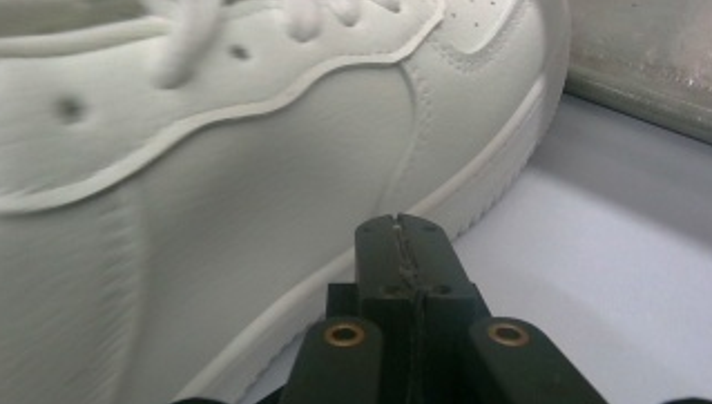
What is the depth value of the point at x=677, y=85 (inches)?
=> About 7 in from the camera.
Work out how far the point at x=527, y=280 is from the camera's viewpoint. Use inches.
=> Roughly 6 in.
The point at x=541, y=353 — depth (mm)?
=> About 65 mm.
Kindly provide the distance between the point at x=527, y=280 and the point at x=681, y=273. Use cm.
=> Straight line: 4 cm.
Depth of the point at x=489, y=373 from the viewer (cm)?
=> Close to 6 cm.
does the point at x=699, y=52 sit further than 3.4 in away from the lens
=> Yes.
